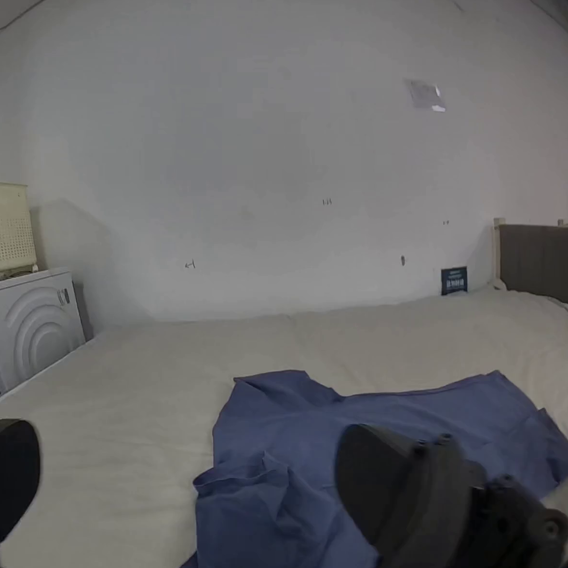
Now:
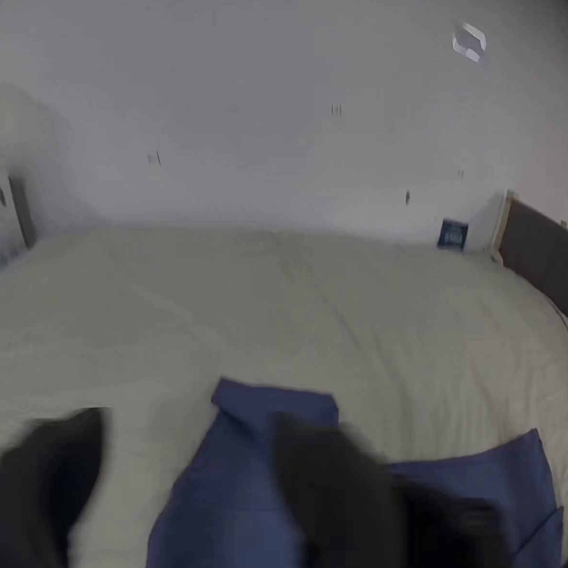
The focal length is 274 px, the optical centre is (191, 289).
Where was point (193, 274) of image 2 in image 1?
[225, 348]
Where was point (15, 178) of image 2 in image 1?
[76, 282]
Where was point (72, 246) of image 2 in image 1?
[128, 336]
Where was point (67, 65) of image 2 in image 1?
[115, 191]
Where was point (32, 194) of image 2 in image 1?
[89, 296]
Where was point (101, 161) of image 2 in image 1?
[148, 269]
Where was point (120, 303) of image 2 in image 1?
[170, 369]
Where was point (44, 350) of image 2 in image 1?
[114, 397]
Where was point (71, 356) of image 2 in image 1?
[135, 399]
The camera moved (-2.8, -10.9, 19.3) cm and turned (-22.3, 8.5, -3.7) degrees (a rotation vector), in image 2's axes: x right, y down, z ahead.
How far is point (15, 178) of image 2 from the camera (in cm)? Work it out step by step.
In image 1: (76, 282)
Lens distortion: too large to triangulate
Depth by eye ≈ 103.4 cm
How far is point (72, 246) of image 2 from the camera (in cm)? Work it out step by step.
In image 1: (128, 336)
Lens distortion: too large to triangulate
Depth by eye ≈ 83.6 cm
